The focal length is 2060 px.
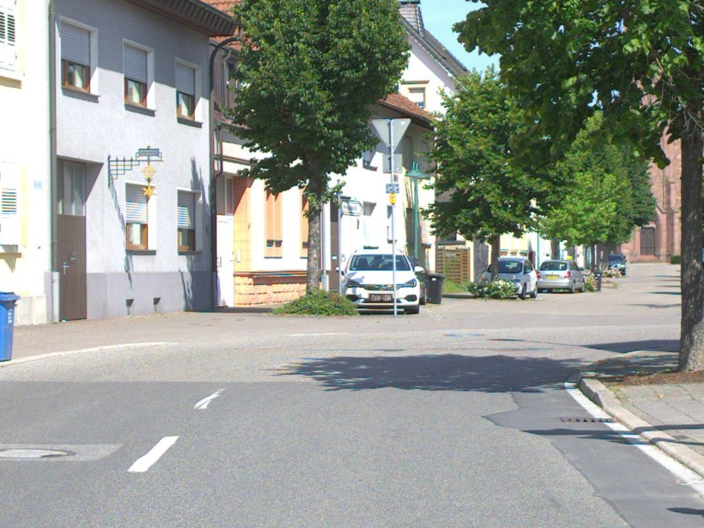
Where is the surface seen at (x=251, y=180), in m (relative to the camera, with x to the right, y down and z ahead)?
(-2.64, -2.17, 54.01)

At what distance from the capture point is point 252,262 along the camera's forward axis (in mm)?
53999

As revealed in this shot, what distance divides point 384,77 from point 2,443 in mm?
28877

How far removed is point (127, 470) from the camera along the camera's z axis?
14.4 metres

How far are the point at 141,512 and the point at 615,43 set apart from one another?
413 inches

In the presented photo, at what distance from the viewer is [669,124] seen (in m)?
21.1

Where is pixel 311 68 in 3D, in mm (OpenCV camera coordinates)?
(-864, -4136, 43881)

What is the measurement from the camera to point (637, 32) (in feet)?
77.8

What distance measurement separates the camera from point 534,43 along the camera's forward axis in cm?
2073

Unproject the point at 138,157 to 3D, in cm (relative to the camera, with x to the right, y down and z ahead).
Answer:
(-445, -220, 4287)

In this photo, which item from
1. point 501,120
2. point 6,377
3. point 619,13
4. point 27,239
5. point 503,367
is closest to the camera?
point 619,13

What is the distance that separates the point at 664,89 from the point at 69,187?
1958cm

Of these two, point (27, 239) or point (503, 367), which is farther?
point (27, 239)

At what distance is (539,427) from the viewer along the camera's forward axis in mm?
17726

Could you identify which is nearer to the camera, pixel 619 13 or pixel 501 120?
pixel 619 13

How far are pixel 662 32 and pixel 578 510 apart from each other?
8385mm

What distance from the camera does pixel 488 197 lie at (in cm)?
7654

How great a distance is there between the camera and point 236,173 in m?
50.4

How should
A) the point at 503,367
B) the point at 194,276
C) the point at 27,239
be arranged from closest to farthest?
1. the point at 503,367
2. the point at 27,239
3. the point at 194,276

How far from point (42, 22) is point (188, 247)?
9.82m

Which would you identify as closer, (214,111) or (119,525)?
(119,525)

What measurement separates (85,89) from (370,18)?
7.73m

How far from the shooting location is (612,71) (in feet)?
73.5
